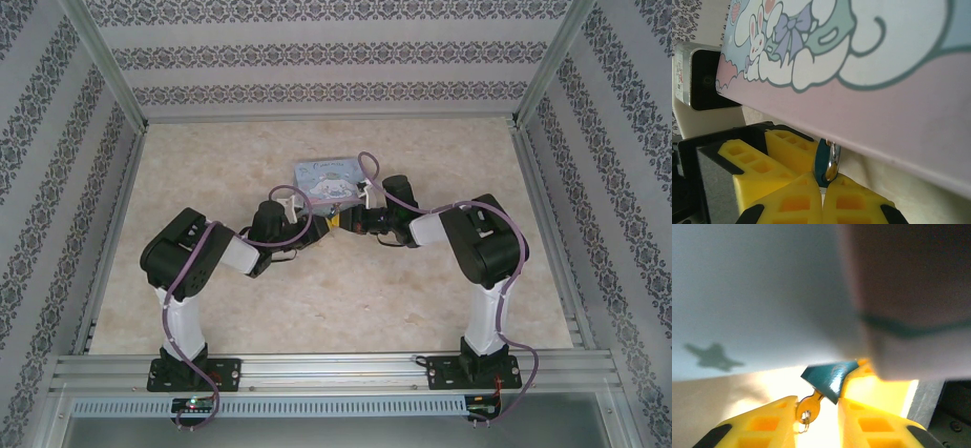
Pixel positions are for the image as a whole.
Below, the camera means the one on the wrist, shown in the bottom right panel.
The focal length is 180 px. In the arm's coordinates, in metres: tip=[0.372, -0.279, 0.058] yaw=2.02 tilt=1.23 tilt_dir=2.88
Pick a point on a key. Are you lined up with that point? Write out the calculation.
Key: pixel (808, 409)
Spot straight below the gripper: (819, 404)
Offset right in the image ~ -0.009 m
Offset up in the image ~ -0.002 m
Image right, in the arm's axes = (cos(yaw), sin(yaw)) = (cos(2.02), sin(2.02)) = (-0.434, 0.901)
Image up, in the arm's axes = (-sin(yaw), cos(yaw)) = (-0.901, -0.434)
Move = offset right * image right + offset up * image up = -0.009 * (-0.434, 0.901) + (-0.002) * (-0.901, -0.434) = (0.006, -0.007) m
Goal = tip + move = (0.372, -0.279) + (0.006, -0.007) = (0.378, -0.286) m
Distance to move = sqrt(0.006**2 + (-0.007)**2) = 0.009 m
Lined up (within 0.02 m)? 0.009 < 0.02, so yes
